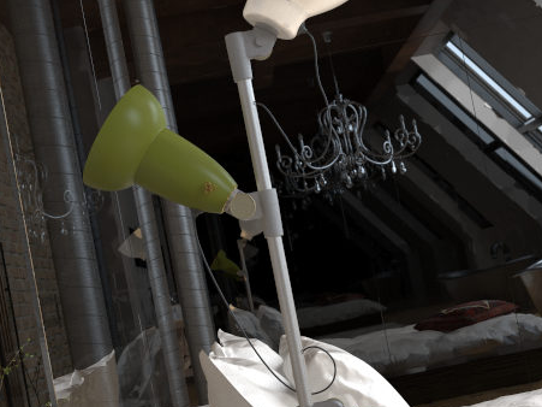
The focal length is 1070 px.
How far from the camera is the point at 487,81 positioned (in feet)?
17.6

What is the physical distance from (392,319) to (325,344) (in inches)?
103

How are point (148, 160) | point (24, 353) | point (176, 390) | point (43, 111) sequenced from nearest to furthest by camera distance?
point (148, 160)
point (43, 111)
point (176, 390)
point (24, 353)

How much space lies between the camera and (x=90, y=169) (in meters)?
1.65

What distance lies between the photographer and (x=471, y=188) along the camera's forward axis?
5.32 meters

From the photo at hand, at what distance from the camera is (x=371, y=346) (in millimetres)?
5241

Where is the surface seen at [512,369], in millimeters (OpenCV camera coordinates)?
(1202, 822, 5255)

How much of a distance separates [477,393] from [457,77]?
1.58m

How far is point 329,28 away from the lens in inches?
211

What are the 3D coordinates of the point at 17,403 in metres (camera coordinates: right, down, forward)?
(-1.22, 0.97, 5.17)

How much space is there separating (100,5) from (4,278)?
6.60 ft

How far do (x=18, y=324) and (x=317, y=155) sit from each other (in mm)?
1678

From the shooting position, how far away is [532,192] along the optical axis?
5.33 meters

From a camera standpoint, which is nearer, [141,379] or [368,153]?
[141,379]

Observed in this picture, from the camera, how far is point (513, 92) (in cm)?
537

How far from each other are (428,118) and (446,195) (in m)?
0.40

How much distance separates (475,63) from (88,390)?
3931 millimetres

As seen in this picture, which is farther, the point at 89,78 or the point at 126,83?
the point at 126,83

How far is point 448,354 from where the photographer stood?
17.2 feet

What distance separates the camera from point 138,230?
11.4ft

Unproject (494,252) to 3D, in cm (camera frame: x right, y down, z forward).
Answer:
(112, 24, 530)

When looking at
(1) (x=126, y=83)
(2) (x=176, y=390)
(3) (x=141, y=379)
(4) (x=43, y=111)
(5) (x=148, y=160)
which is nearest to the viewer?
(5) (x=148, y=160)

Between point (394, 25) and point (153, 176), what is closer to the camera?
point (153, 176)
